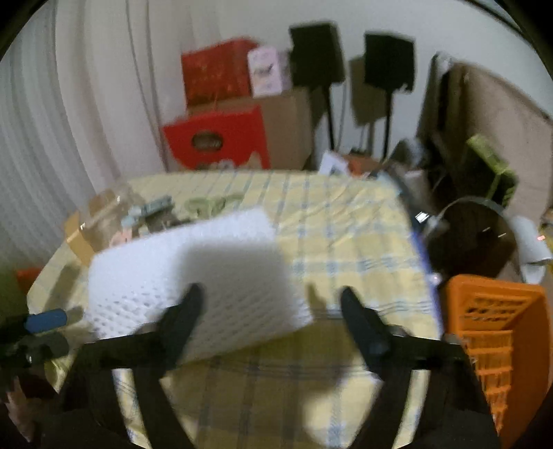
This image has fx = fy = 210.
How far from the camera would you say the point at (268, 179) is? roughly 12.2 inches
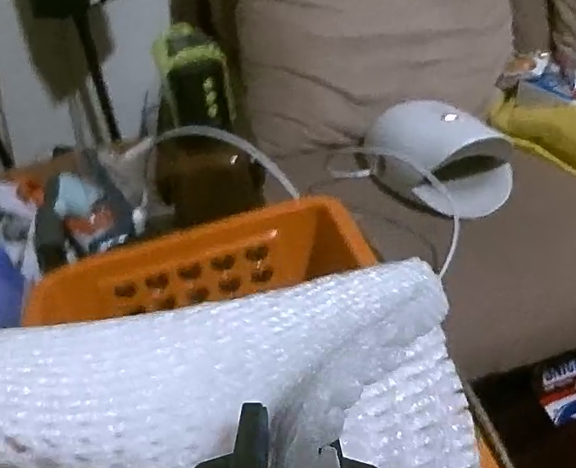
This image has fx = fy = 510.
How far from the camera would you say the point at (324, 323) is? roughly 5.7 inches
